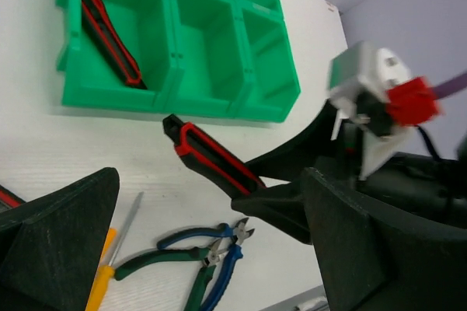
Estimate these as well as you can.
Prompt: fingertips to the green tray seen at (208, 44), forward component along the gripper's axis only (centimetres)?
Response: About 35.8 cm.

Prompt: How far are the fingers' ends from the red-and-black utility knife seen at (96, 22) (centimetres)?
Response: Close to 32.0 cm.

Prompt: Relative to my gripper, is the yellow screwdriver seen at (105, 271) on the left or the right?
Response: Looks like left.

Prompt: find the forward offset of the yellow screwdriver seen at (105, 271) from the fingertips along the gripper's axis
Answer in centimetres.
Response: The yellow screwdriver seen at (105, 271) is 1.2 cm ahead.

